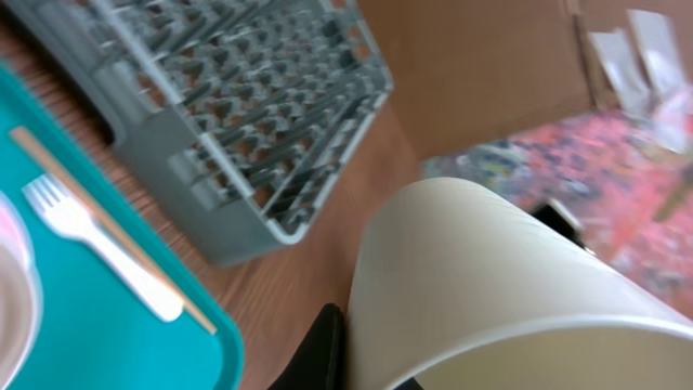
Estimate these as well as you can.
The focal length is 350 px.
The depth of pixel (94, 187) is 29.5 cm.
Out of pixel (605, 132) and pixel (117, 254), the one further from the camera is pixel (605, 132).
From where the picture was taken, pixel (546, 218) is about 33.7 cm away.
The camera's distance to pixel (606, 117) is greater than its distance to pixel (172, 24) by 44.3 cm.
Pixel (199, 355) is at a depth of 33.6 cm.
